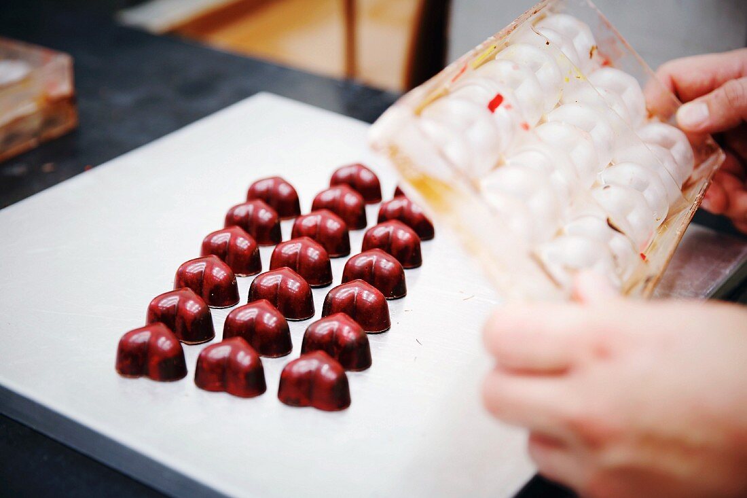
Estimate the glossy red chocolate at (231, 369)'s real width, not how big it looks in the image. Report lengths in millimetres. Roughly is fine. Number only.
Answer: 29
